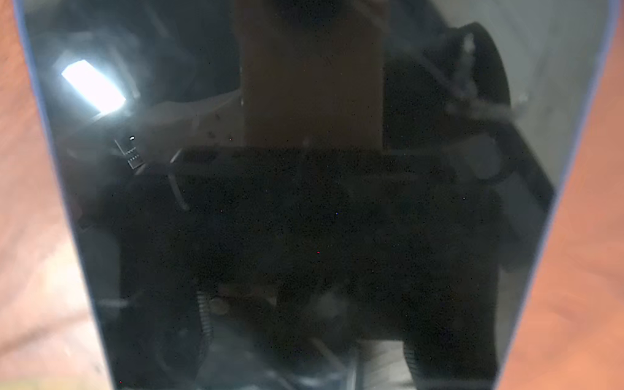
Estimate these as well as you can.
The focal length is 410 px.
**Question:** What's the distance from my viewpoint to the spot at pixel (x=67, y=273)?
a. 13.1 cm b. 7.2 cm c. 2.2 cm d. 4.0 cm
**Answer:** a

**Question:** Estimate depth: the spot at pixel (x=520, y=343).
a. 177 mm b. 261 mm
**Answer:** a

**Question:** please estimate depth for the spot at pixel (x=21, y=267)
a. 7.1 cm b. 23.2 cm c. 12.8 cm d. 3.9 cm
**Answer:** c

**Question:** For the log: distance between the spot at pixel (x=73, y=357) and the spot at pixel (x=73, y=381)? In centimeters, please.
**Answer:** 1.0 cm

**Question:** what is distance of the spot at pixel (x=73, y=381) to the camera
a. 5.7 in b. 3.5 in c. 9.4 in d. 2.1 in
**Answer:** a

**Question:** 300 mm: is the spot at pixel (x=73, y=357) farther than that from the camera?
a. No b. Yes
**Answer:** a

